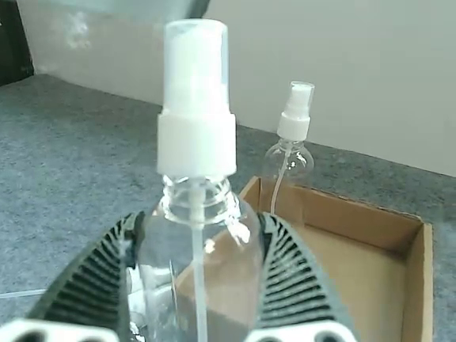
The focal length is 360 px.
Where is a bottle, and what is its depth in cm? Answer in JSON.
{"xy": [287, 164], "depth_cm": 28.5}
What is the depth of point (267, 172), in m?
0.299
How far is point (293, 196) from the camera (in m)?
0.298
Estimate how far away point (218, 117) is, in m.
0.092
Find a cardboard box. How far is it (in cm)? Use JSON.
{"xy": [374, 250], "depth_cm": 31.7}
